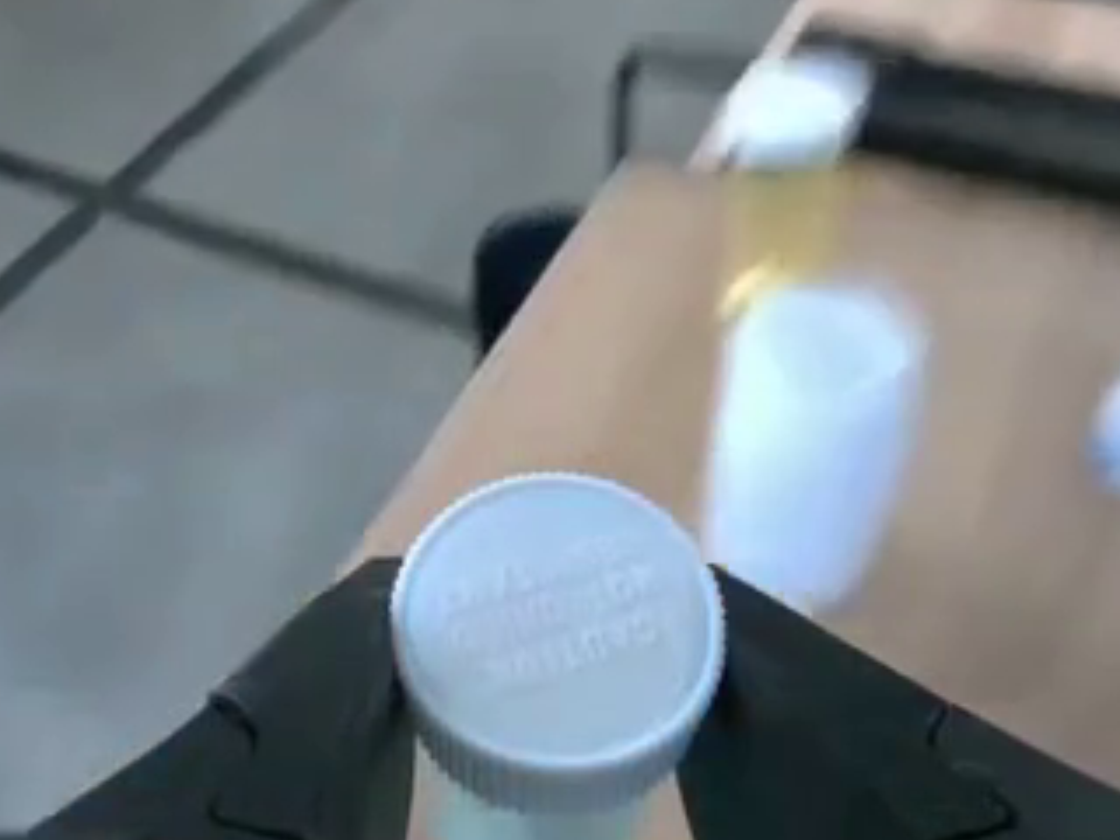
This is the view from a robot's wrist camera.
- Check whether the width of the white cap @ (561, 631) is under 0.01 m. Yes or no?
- No
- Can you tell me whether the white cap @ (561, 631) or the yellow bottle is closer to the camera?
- The white cap is closer.
